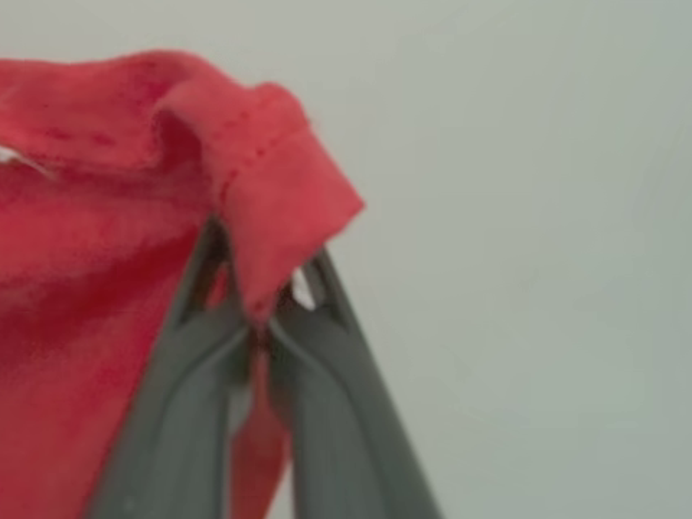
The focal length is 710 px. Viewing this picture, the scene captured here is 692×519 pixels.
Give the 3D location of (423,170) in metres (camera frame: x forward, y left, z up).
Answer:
(0.340, -0.036, 0.043)

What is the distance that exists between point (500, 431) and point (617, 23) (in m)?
0.218

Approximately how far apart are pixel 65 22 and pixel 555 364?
0.274 m

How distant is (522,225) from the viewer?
1.160ft

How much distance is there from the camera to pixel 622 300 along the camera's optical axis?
14.55 inches

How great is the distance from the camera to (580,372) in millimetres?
364

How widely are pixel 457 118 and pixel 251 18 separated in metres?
0.111

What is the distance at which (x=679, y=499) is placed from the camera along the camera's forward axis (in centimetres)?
39.1

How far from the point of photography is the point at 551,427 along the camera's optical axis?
0.366m

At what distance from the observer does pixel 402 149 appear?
1.110 ft

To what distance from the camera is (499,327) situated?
350mm

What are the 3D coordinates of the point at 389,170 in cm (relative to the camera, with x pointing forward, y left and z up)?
(33.4, -2.0, 4.2)

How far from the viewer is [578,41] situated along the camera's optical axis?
37.3 centimetres

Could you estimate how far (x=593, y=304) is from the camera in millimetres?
364

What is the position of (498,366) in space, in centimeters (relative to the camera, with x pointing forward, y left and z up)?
(35.3, -7.0, -4.9)

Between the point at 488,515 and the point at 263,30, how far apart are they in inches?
10.33
